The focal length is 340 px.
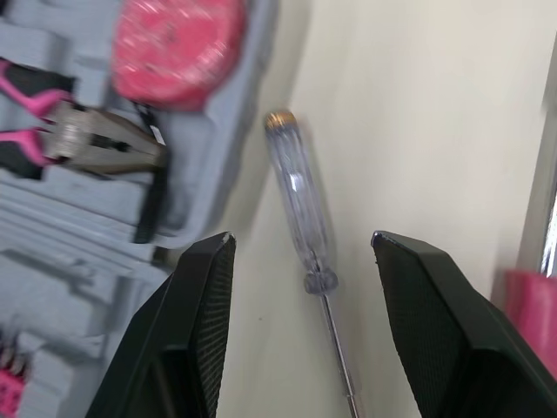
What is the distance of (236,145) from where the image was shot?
0.128 meters

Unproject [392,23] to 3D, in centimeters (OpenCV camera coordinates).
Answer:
(4.5, -7.4, 13.3)

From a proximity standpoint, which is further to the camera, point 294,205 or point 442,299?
point 294,205

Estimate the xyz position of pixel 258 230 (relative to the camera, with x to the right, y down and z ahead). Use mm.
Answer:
(-8, 8, 140)

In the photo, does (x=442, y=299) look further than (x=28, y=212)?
No

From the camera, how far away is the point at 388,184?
129 millimetres

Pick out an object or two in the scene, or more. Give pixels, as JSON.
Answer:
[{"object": "clear-handled screwdriver", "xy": [299, 209]}]

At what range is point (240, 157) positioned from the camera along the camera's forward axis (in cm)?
14.3

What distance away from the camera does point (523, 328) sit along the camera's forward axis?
103 mm

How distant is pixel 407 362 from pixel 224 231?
0.085 meters

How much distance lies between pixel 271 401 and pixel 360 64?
0.455 ft

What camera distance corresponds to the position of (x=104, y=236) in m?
0.135

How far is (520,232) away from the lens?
4.65 inches

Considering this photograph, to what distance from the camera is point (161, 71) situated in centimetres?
12.7

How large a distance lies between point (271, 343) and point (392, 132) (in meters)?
0.095

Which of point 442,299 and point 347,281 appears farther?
point 347,281

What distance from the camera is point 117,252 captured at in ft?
0.434

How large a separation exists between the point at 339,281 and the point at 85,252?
10.2 centimetres
